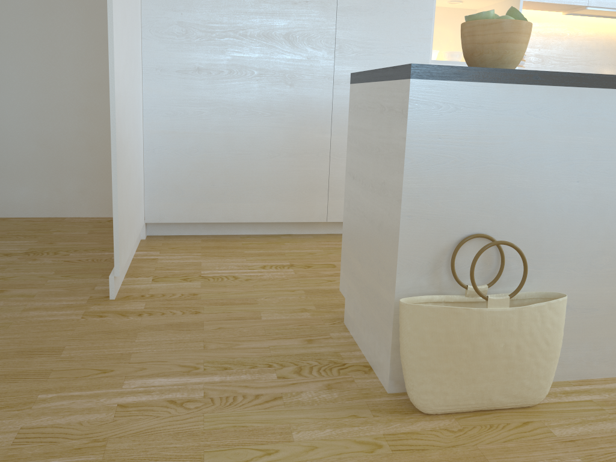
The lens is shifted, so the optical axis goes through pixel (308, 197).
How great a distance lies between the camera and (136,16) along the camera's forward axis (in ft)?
8.88

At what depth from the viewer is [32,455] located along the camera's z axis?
125 cm

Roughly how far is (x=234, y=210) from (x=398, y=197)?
1.85 m

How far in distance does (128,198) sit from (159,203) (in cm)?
67

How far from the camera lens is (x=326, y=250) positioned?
10.0 feet

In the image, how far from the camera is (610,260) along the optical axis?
1638 mm

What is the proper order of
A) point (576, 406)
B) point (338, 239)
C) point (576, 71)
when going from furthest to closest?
point (576, 71), point (338, 239), point (576, 406)

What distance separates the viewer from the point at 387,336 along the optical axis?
5.19 ft

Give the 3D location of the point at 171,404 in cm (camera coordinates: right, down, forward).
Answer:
(-38, 57, 147)

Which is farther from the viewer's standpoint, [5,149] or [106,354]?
[5,149]

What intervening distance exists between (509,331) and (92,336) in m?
1.37

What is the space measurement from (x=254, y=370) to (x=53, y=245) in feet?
5.87

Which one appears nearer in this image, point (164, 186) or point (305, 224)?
point (164, 186)

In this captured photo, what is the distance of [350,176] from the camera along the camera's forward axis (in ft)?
6.51

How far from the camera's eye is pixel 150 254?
2846 mm

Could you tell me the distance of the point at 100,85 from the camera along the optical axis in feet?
11.5

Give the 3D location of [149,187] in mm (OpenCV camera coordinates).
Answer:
(-921, -55, 3092)

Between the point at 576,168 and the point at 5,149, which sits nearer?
the point at 576,168

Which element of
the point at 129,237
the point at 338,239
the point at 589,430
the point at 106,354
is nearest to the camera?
the point at 589,430

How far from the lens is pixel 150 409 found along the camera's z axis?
1.45 m

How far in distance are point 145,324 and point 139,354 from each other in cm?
24

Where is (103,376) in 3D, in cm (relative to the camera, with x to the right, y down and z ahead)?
(-62, 54, 161)

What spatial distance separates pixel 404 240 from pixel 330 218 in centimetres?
185
